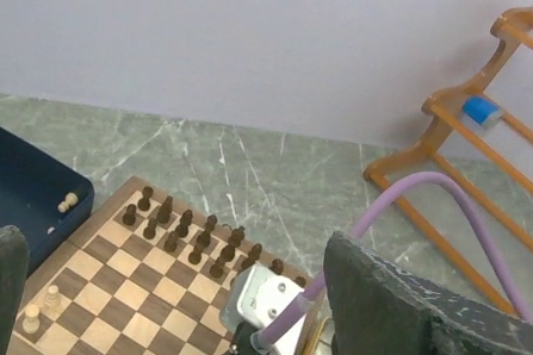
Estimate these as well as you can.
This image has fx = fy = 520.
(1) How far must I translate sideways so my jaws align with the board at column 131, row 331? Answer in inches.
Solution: 2.4 left
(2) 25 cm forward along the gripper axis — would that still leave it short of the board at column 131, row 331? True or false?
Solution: false
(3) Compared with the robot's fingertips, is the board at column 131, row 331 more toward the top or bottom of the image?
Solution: bottom
